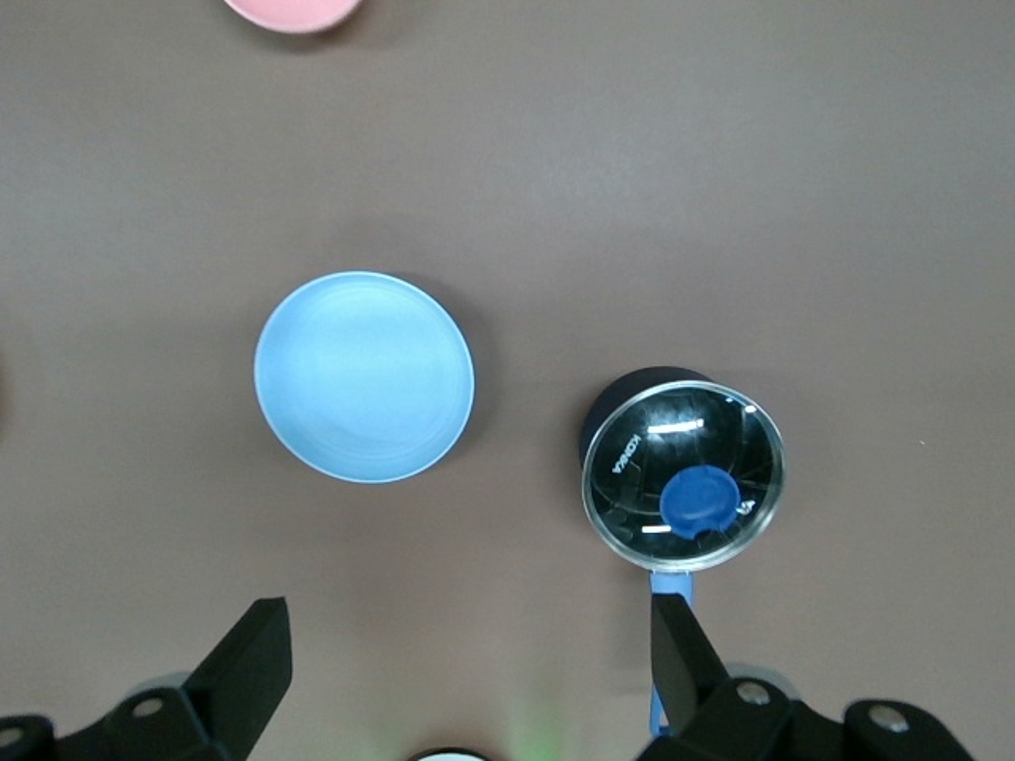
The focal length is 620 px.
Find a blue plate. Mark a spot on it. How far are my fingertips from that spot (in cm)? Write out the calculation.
Where the fingertips would meet: pixel (471, 606), depth ≈ 16.4 cm
Blue plate: pixel (365, 381), depth ≈ 58.5 cm
Ahead = object depth - fingertip depth = 58.5 - 16.4 = 42.1 cm
Right of the fingertips ≈ -12.8 cm
Down from the fingertips ≈ -6.1 cm
Distance = sqrt(ahead^2 + right^2 + down^2) = sqrt(42.1^2 + (-12.8)^2 + (-6.1)^2) = 44.4 cm
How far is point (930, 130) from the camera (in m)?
0.526
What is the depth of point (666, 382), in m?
0.496
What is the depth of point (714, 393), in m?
0.493
